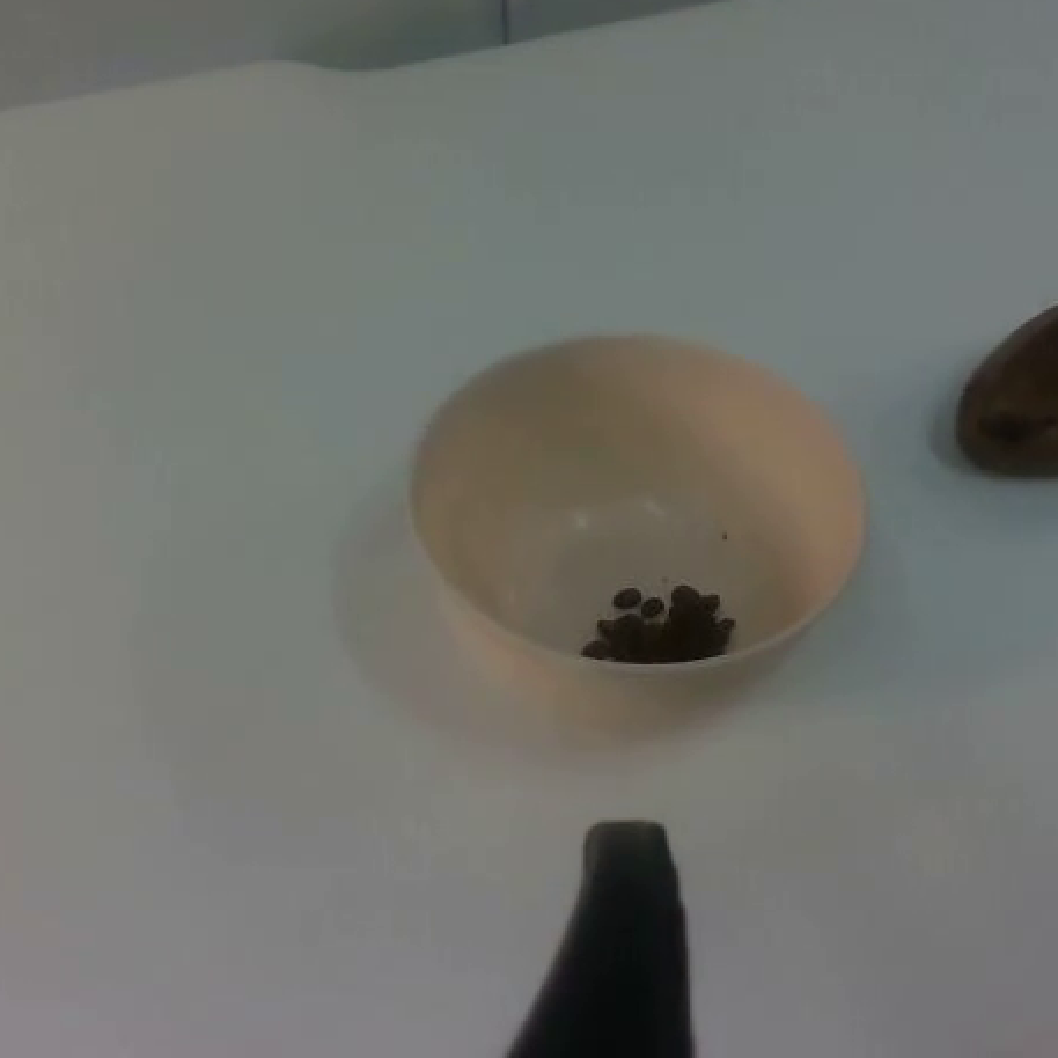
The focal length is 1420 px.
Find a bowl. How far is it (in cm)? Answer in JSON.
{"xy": [600, 466], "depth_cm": 51.4}
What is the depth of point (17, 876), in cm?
42.9
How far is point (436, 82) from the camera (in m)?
0.73
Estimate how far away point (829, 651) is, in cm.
48.9
